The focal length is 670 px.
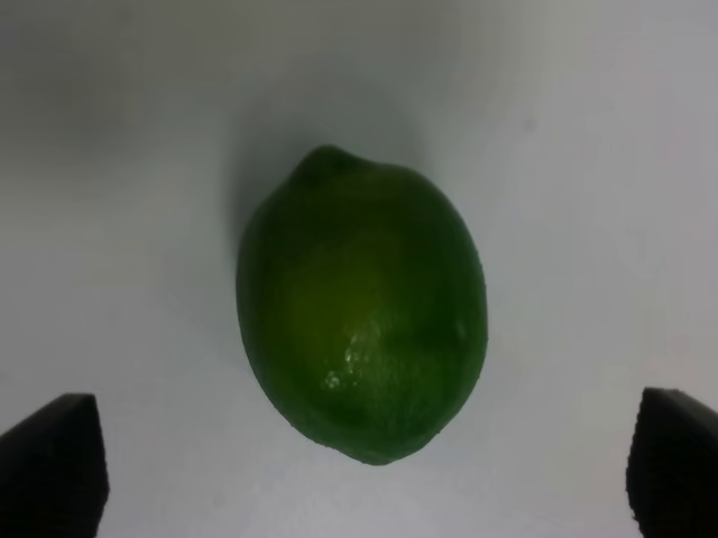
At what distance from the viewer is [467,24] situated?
0.209m

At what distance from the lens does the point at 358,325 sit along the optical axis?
0.463ft

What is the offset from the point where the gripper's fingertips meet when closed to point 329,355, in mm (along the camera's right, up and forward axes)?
(-10, 13, 23)

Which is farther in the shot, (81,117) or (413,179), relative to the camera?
(81,117)

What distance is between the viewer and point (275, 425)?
0.211 meters

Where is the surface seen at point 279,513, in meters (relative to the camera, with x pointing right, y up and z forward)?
(-0.024, -0.076, 0.214)

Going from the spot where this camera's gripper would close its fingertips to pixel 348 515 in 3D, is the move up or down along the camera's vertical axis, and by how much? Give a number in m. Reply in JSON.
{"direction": "down", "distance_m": 0.047}

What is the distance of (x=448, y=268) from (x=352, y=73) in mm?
84

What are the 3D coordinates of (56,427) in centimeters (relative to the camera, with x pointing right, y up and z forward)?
(-4.4, -2.3, 10.0)

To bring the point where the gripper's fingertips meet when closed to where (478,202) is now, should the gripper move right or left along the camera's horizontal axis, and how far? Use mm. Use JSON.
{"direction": "right", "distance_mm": 34}

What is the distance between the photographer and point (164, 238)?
0.201 metres

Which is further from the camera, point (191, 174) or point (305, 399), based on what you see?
point (191, 174)

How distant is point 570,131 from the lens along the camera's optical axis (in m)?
0.217

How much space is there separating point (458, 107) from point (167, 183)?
0.299ft

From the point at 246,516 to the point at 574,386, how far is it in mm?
114

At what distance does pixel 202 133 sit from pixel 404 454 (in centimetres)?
10.9

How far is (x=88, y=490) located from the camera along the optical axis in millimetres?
108

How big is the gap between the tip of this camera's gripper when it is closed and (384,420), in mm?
27

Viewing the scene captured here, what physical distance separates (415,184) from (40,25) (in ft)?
0.387

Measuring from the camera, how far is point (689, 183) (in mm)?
224

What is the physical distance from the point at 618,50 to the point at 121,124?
155 mm

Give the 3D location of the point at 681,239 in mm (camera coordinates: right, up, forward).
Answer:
(108, 11, 226)

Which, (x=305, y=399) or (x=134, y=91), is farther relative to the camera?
(x=134, y=91)

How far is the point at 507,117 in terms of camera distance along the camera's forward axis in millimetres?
213

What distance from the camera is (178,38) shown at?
0.644 ft
